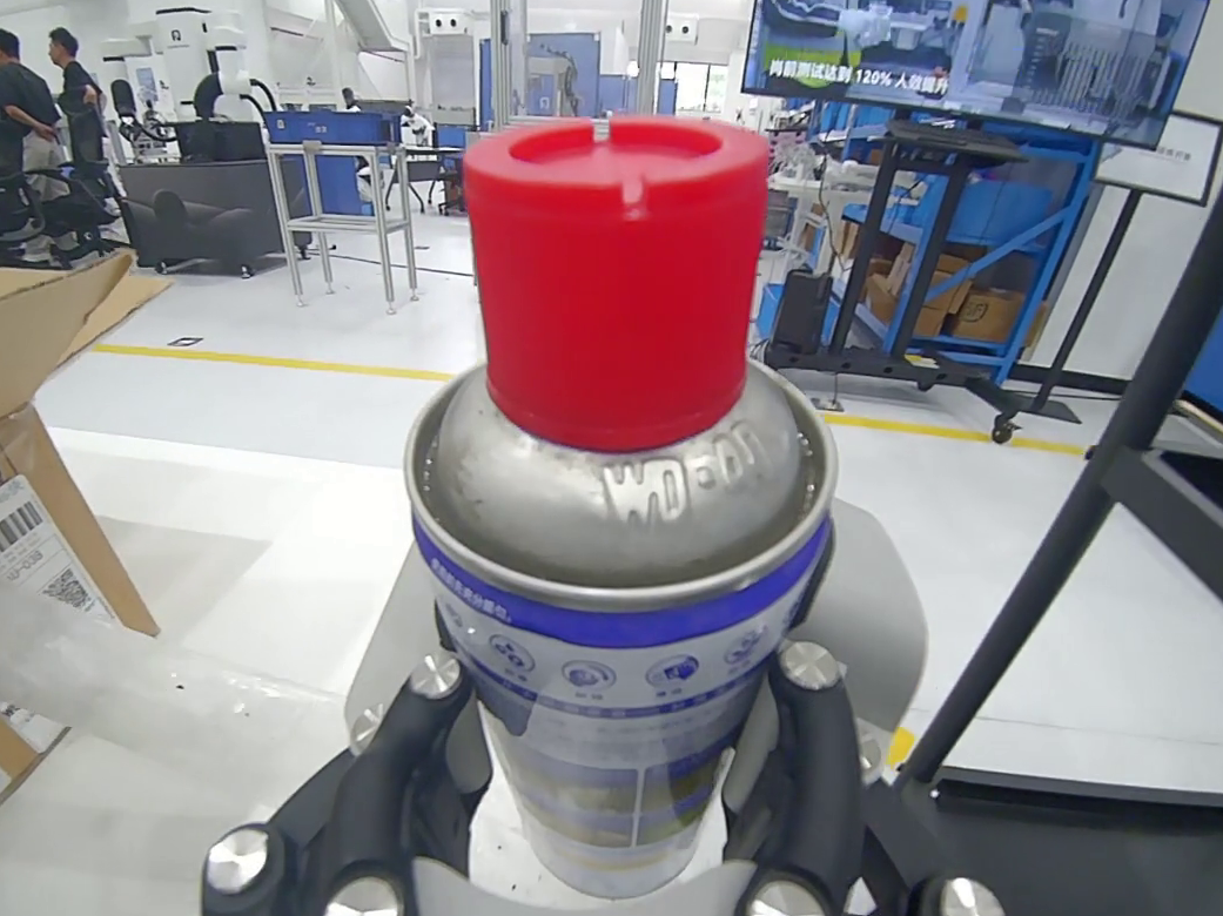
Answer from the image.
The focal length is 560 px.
Prompt: Set the gripper width for the red cap at pixel 620,249: how wide is it?
Response: 3.1 cm

Prompt: Estimate the distance between the camera and the red cap at pixel 620,249.
Response: 5.4 cm

